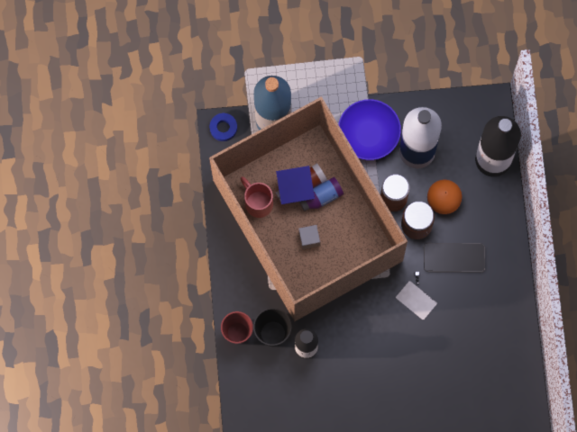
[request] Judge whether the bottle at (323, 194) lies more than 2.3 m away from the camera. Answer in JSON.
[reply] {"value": true}
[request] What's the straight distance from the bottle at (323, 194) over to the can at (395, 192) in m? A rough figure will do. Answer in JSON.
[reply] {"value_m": 0.2}
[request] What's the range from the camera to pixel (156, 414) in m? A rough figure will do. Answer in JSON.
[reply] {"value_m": 5.8}
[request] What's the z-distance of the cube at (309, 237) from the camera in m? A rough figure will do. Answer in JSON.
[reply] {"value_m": 5.0}
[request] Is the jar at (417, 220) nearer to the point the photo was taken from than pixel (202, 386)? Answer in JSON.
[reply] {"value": true}
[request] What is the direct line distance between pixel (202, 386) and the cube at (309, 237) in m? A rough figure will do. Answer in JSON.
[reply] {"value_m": 0.9}
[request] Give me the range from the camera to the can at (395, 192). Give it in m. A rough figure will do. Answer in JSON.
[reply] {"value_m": 4.9}
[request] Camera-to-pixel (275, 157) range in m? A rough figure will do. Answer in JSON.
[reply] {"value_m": 5.1}
